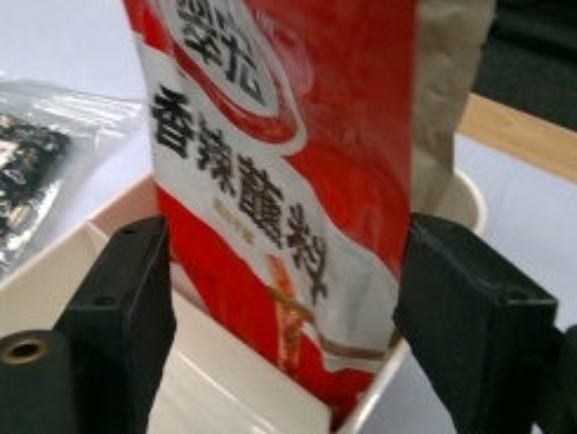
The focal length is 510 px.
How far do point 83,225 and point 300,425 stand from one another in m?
0.124

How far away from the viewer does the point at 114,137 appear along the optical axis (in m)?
0.324

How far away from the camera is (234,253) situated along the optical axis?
0.196 meters

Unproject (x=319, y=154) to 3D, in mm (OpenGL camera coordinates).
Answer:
(7, 15, -125)

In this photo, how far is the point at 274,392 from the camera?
20.3 cm

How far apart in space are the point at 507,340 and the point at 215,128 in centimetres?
12.2

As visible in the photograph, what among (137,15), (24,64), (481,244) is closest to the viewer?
(481,244)

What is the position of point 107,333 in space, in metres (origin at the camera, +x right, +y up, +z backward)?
(-0.025, -0.016, -0.068)

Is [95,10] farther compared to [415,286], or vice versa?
[95,10]

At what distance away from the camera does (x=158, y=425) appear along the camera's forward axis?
21.7 cm

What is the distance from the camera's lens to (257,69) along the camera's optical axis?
12.5cm

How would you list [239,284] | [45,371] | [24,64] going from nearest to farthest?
[45,371], [239,284], [24,64]

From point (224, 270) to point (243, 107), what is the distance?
0.080 metres

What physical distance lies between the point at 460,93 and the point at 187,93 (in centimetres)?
9.0

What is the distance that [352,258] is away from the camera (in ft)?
0.425

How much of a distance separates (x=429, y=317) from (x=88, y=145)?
0.277 metres

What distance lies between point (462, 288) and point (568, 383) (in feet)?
0.060

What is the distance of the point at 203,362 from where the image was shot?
0.232 m

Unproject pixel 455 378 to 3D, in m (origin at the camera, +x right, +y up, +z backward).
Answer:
(0.026, -0.025, -0.082)

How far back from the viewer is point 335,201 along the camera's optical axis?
0.420 ft

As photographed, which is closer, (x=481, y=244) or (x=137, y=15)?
(x=481, y=244)

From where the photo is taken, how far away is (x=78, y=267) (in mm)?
225

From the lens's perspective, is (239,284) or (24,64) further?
(24,64)
